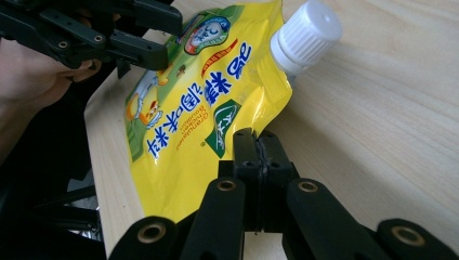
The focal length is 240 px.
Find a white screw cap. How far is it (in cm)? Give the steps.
Pixel: (304, 38)
Opposite edges: (288, 21), (321, 53)
Span in the image = sqrt((321 - 288)**2 + (53 - 21)**2) = 46 px
True span ~ 1.7 cm
Distance = focal length * true span / span in the image = 240 * 1.7 / 46 = 8.9 cm
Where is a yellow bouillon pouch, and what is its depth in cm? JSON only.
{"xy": [220, 92], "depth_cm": 13.5}
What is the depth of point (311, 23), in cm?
8.0
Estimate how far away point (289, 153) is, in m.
0.139
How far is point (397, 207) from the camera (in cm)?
10.2
